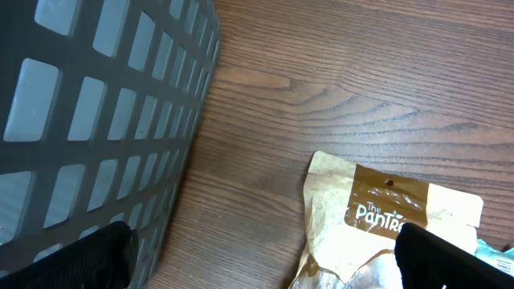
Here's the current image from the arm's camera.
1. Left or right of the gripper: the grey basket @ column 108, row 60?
left
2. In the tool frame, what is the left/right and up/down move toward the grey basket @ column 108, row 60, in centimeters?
6.3 to the left / 5.6 up
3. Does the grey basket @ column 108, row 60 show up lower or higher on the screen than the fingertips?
higher
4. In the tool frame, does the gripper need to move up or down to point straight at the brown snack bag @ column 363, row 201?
down
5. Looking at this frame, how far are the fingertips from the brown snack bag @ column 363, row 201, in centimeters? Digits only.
17.7
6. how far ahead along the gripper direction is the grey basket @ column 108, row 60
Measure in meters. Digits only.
0.045
